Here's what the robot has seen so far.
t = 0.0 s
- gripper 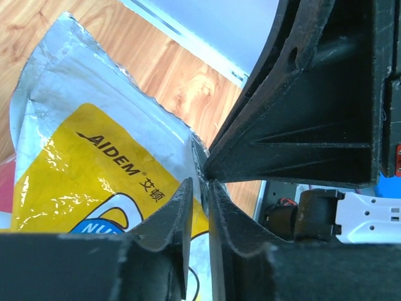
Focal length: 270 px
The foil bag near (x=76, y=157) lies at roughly 14.6 cm from the camera.
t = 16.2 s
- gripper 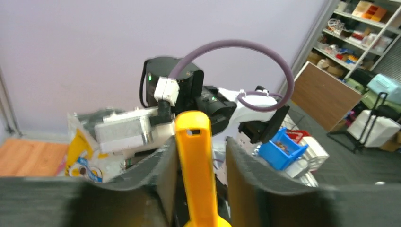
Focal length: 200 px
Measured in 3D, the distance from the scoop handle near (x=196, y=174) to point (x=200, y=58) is 66.5 cm.
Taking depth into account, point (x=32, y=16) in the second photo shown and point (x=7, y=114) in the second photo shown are 38.9 cm apart.
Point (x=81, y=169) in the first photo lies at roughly 15.0 cm from the camera.
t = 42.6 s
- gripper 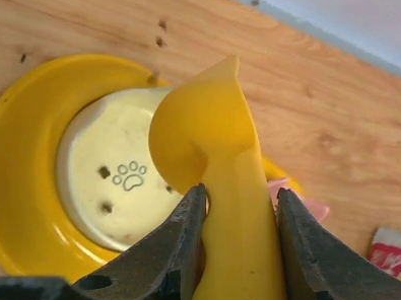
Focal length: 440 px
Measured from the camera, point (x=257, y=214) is 12.9 cm away.
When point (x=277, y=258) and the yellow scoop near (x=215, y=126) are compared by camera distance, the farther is the yellow scoop near (x=215, y=126).
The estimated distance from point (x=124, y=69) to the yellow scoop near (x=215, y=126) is 23.3 cm.
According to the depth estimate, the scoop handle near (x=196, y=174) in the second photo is 13.1 cm from the camera.
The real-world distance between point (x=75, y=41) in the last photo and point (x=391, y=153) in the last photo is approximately 54.0 cm.
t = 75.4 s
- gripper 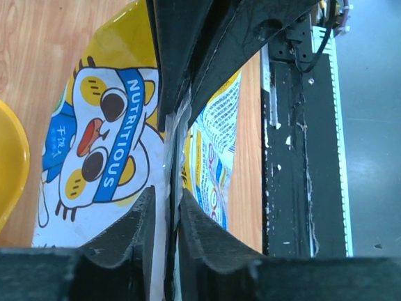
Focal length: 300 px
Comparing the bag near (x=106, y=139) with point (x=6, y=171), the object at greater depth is point (x=6, y=171).
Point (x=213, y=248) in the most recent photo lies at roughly 7.9 cm from the camera.
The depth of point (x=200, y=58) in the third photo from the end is 74.9 cm.
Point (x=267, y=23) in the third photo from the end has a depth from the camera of 71.2 cm.
